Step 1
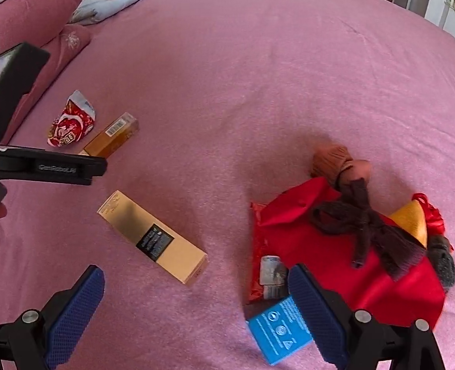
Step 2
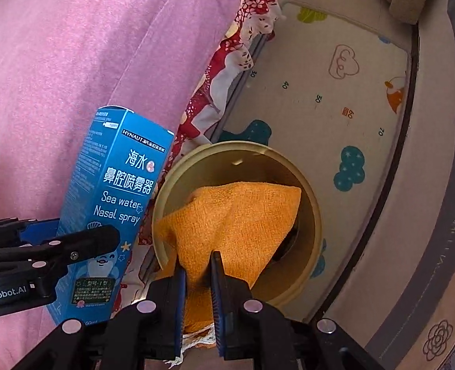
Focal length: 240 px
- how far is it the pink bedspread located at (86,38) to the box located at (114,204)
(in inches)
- 7.6 in
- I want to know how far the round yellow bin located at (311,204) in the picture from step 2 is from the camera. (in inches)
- 13.6 in
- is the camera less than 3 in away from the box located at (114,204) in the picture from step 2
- No
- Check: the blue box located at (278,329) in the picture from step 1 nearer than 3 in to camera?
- No
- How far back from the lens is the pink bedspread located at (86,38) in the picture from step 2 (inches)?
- 7.5 in
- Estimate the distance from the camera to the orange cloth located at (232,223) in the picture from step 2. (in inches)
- 5.5 in
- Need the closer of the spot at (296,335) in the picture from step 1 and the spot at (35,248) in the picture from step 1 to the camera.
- The spot at (296,335) in the picture from step 1
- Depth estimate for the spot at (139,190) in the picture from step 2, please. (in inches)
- 6.2 in
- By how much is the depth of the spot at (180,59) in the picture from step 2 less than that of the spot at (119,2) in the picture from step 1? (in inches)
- 11.1 in
